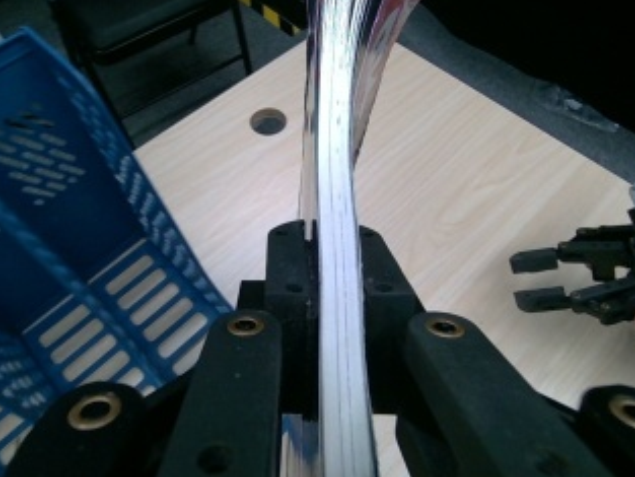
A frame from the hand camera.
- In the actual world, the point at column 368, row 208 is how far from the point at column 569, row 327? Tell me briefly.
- ~24.5 cm
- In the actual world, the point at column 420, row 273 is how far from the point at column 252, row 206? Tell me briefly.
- ~21.0 cm
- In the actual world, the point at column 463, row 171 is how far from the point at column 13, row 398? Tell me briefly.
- ~52.3 cm
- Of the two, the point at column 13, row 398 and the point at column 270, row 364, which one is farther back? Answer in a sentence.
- The more distant is the point at column 13, row 398.
